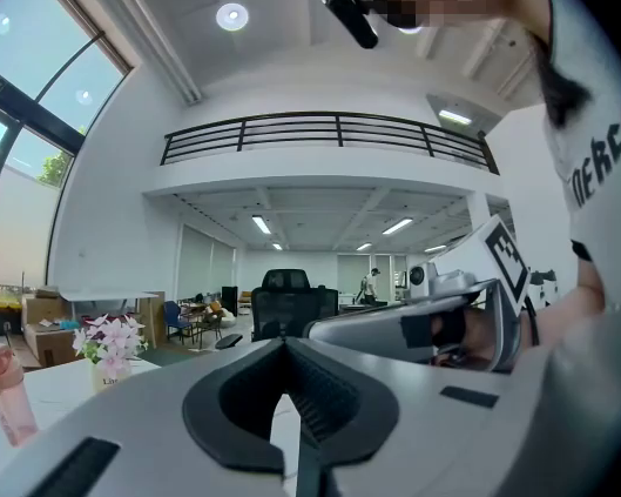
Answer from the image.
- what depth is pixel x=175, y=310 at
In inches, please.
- 92.6 inches
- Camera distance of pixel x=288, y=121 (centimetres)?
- 236.2 centimetres
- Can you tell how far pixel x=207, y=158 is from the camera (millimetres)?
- 2035 millimetres
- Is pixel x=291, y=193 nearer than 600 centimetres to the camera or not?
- yes
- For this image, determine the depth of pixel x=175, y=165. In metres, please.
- 2.009 metres
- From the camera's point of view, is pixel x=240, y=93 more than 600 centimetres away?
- no
